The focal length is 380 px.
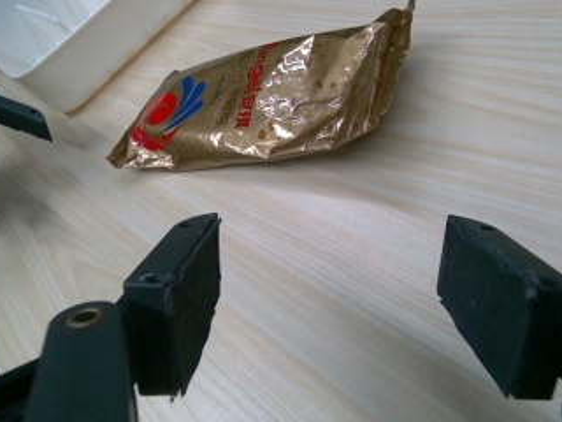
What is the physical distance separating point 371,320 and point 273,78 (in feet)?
0.454

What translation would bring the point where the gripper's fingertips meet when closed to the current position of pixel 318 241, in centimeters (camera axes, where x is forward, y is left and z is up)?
(6.7, -0.6, -0.6)

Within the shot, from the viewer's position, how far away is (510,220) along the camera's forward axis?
0.488 feet

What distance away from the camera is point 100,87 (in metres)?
0.364

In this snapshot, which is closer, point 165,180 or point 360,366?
point 360,366

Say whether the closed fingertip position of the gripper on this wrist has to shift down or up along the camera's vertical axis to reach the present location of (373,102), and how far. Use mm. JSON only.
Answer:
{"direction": "up", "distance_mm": 58}

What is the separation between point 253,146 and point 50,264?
0.163m

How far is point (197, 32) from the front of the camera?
0.345 metres

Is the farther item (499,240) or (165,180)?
(165,180)

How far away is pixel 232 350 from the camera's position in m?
0.168

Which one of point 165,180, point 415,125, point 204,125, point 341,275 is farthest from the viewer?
point 165,180

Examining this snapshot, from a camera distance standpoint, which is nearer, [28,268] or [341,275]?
[341,275]

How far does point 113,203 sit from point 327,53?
170 mm

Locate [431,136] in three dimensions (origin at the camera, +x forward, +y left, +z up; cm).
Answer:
(18.4, -7.4, 3.7)

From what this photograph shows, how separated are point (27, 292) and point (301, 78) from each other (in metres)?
0.219

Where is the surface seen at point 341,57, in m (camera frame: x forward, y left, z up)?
(0.194, -0.031, 0.079)

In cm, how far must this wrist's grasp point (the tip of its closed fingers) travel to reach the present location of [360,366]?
6.2

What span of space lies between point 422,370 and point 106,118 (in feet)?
1.018

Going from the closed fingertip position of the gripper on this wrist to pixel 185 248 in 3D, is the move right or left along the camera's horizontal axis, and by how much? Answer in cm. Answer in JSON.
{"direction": "left", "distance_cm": 3.3}

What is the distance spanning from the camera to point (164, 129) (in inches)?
9.43

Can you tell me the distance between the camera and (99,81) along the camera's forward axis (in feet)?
1.147

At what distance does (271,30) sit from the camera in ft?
0.969

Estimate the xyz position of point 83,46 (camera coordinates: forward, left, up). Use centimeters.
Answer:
(32.4, 16.6, 13.8)

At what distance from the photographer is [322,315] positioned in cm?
16.0

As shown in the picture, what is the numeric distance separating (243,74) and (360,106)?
85 millimetres

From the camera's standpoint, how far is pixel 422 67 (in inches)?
8.30

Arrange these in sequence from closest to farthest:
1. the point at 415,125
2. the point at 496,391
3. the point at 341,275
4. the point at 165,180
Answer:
the point at 496,391 → the point at 341,275 → the point at 415,125 → the point at 165,180
